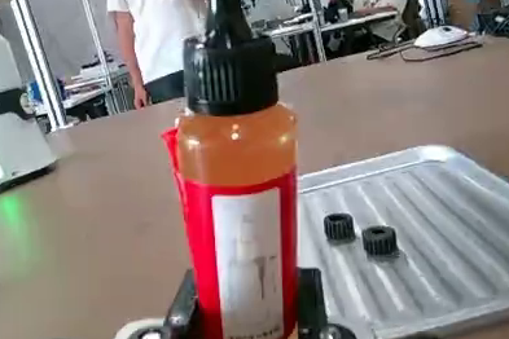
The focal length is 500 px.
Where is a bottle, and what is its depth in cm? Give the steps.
Position in the image: (237, 133)
Edges: (176, 162), (294, 161)
Size in the image = sqrt((294 - 176)^2 + (162 - 161)^2) = 118 px
Actual size ≈ 2.8 cm
Depth = focal length * actual size / size in the image = 500 * 2.8 / 118 = 11.9 cm
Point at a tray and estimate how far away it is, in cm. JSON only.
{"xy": [487, 256], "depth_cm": 29.0}
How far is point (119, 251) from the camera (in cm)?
43.7
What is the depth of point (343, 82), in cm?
105.0
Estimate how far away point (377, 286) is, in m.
0.287
